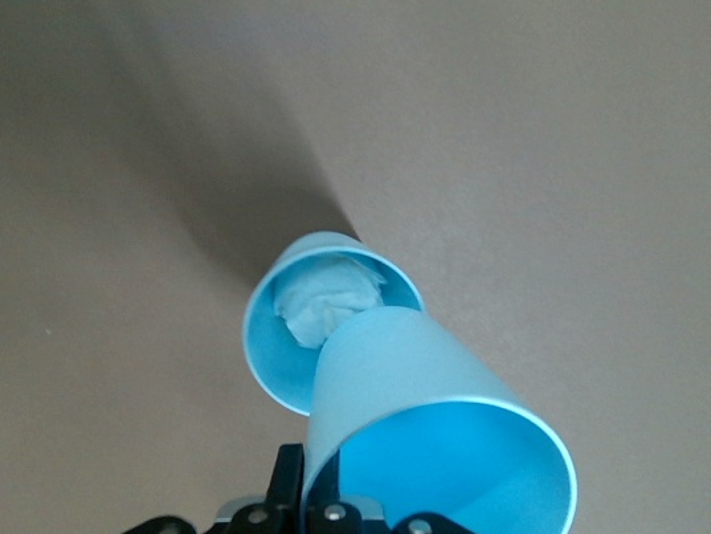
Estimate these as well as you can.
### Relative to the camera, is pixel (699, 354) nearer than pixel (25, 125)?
no

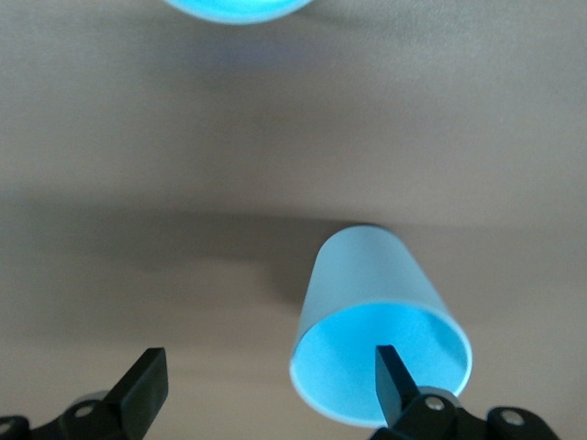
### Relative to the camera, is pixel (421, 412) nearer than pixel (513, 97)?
yes

